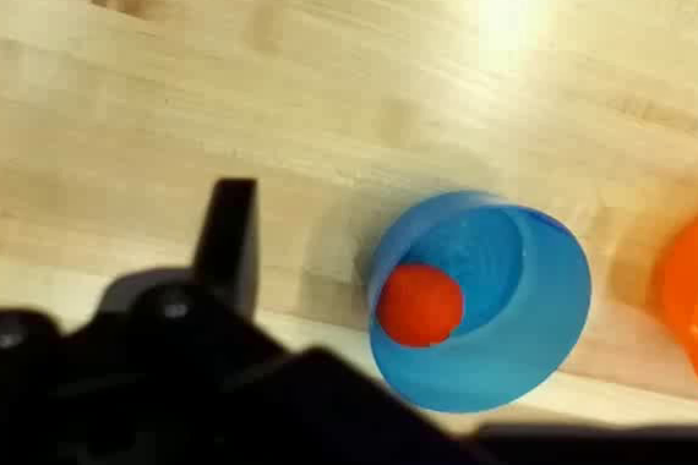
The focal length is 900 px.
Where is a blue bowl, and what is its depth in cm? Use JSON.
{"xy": [525, 338], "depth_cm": 49.7}
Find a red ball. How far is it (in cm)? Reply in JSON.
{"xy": [420, 304], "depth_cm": 44.7}
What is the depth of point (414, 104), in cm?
45.9
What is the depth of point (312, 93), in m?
0.443
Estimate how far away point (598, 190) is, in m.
0.505
